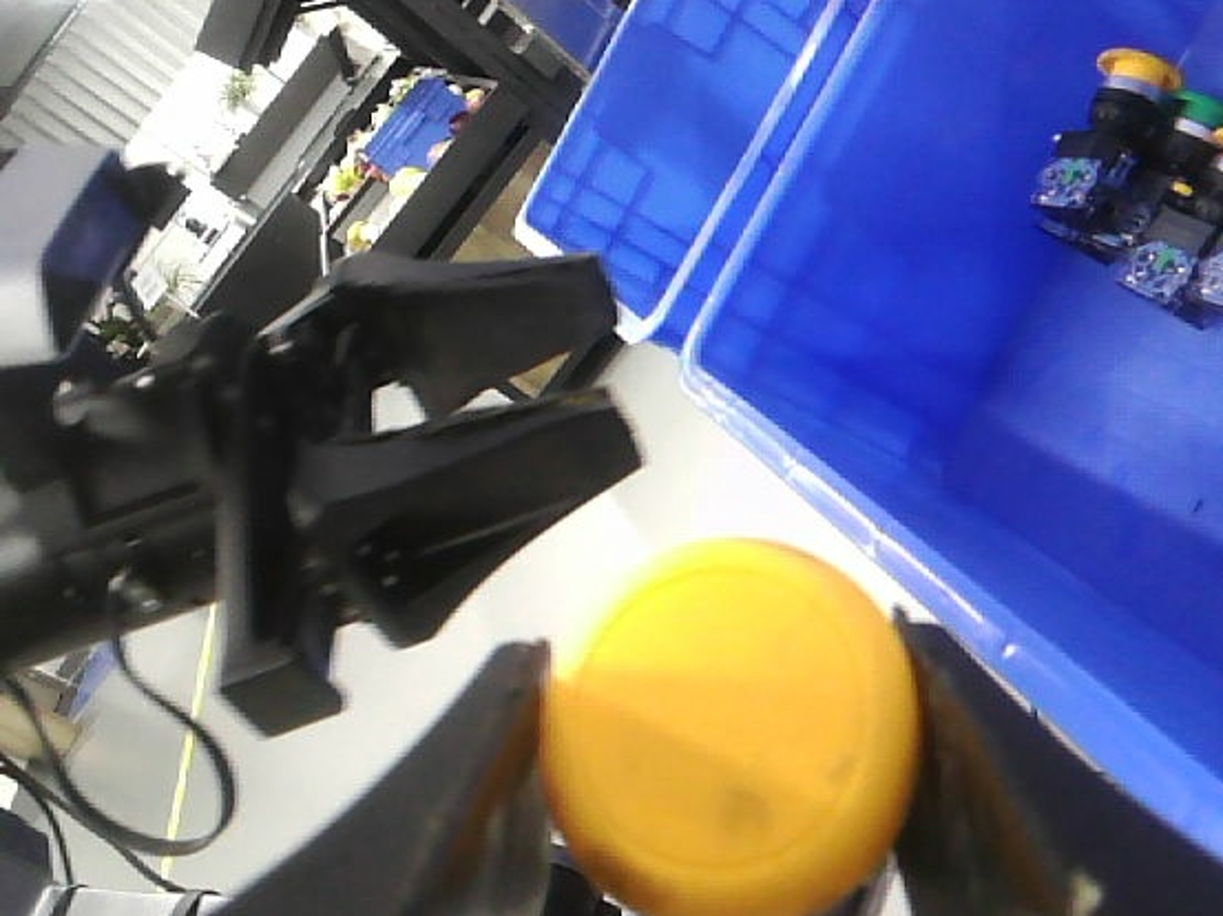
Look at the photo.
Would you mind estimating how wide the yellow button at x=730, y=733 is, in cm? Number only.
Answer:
3.3
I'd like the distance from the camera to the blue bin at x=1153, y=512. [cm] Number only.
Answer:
45.9
